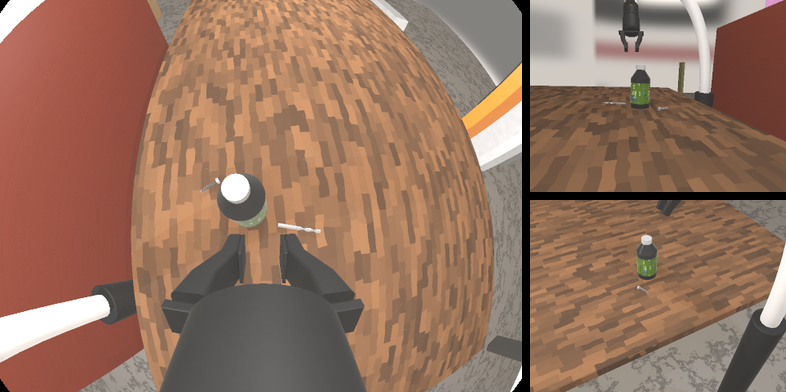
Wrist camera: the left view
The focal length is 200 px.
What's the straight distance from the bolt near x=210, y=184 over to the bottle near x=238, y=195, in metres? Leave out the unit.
0.151
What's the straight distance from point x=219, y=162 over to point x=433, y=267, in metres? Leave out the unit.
0.490
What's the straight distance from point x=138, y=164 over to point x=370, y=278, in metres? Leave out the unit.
0.509
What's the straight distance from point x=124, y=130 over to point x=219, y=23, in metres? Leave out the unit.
0.599
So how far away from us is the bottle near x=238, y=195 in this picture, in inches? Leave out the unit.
8.0
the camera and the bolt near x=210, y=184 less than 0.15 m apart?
no
